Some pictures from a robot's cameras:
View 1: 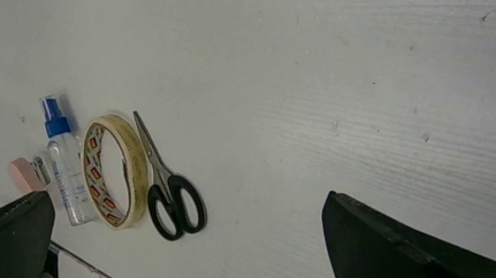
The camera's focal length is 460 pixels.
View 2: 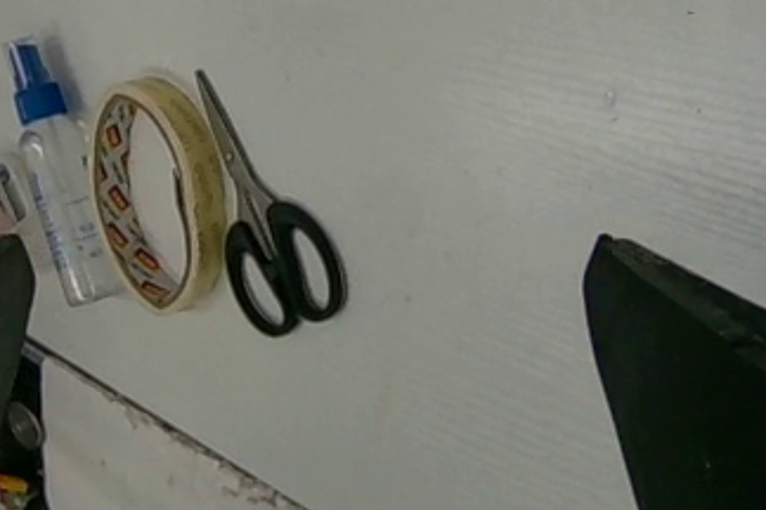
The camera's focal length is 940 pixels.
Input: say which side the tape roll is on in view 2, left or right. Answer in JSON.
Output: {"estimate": "left"}
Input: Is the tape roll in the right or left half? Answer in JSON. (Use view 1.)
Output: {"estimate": "left"}
